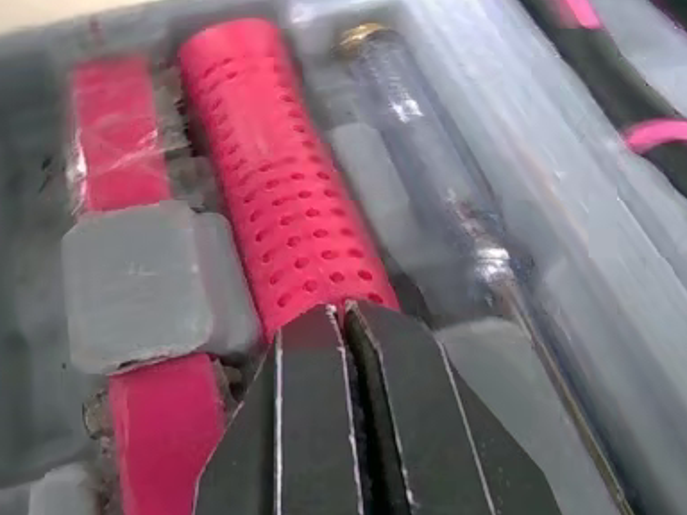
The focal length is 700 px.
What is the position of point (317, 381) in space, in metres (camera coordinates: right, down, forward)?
(-0.003, 0.013, 0.074)

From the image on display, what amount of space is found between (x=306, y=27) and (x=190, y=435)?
0.308ft

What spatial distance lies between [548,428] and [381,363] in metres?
0.031

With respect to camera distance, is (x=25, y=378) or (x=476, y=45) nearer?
(x=25, y=378)

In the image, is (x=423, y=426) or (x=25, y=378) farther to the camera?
(x=25, y=378)

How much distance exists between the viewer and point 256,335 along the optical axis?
106 mm

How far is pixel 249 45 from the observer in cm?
14.1

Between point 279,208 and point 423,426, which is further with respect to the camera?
point 279,208

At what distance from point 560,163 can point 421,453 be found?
0.232 ft

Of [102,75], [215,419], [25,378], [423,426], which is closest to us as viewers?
[423,426]

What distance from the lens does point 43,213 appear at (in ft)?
0.444

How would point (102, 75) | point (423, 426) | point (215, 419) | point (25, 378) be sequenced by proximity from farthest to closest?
point (102, 75) → point (25, 378) → point (215, 419) → point (423, 426)

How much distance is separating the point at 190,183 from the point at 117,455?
5.3cm

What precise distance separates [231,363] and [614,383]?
54 mm

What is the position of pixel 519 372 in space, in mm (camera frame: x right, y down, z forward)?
(24, 16, 98)

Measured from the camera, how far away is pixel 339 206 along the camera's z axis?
115 millimetres

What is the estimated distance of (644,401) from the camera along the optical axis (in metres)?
0.096

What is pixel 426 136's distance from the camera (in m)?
0.132

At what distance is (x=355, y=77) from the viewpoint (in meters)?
0.145

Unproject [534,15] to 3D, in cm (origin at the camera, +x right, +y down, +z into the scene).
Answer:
(3.9, -5.0, 15.0)

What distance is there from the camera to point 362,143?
0.439 ft

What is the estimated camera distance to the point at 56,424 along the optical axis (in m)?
0.109

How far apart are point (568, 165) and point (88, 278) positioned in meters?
0.079
